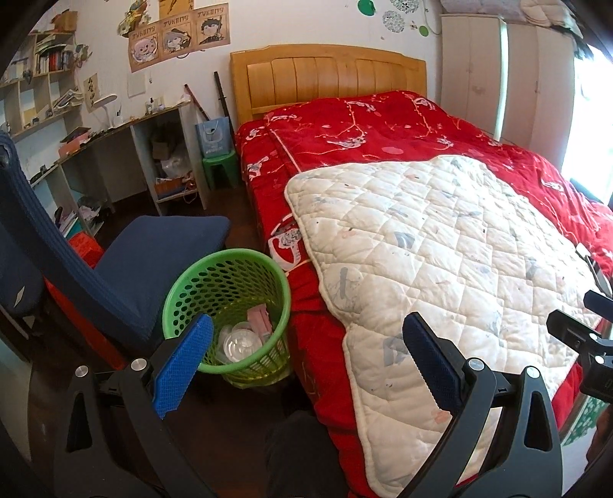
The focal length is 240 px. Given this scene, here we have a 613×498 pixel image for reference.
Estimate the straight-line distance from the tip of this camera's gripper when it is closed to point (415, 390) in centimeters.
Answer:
18.2

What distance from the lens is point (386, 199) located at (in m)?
0.49

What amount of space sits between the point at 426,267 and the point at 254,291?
0.41 metres

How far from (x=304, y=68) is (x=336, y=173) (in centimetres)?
143.5

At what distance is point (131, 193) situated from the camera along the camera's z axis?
1.70 meters

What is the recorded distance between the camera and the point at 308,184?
59.1 cm

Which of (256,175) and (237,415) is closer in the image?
(237,415)

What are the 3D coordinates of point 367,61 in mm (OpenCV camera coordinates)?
(502, -1576, 1494)

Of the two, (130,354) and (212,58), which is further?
(212,58)

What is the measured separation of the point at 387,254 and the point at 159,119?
6.165ft

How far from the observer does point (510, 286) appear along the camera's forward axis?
0.28 m

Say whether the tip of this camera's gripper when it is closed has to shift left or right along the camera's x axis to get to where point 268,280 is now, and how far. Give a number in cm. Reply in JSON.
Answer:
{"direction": "left", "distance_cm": 8.8}

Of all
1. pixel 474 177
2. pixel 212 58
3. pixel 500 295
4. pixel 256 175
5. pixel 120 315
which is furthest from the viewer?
pixel 212 58

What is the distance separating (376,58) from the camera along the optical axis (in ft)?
4.89

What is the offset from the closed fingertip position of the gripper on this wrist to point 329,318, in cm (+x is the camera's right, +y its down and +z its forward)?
(3.2, 7.4, 21.9)

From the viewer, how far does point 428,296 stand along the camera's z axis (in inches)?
11.13

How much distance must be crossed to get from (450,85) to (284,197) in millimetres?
2354

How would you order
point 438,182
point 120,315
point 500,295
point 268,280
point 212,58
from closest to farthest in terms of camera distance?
point 500,295, point 120,315, point 268,280, point 438,182, point 212,58

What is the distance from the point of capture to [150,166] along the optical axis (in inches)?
51.28

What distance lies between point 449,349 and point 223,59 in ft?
6.72

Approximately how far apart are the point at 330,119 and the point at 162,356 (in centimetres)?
146.2

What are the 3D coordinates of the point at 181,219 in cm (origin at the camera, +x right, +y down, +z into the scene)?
(-40.1, -8.9, 66.4)

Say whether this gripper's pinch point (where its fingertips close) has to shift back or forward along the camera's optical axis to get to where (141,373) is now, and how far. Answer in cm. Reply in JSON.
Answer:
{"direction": "back", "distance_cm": 7.3}

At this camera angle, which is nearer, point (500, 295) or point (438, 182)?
point (500, 295)

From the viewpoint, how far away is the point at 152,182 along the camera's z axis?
1.35 metres

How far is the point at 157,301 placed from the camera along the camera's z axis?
42.5 centimetres

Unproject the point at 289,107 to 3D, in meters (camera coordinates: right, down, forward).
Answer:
(-0.133, -0.999, 1.470)
